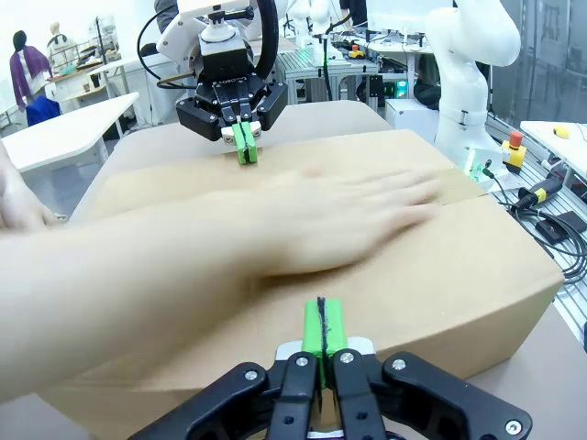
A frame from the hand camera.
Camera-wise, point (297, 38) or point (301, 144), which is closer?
Point (301, 144), I think.
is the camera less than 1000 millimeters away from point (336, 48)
no
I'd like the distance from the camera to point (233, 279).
Maybe 172 millimeters.
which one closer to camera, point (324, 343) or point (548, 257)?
It looks like point (324, 343) is nearer.
